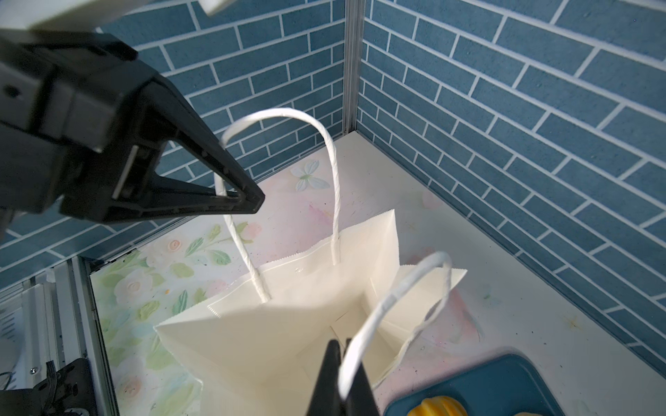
Horizontally, the gripper falls on this side of the yellow ridged roll @ <440, 402> in the photo: left
To reach the horizontal middle of the picture, the blue tray @ <503, 387> must slide left.
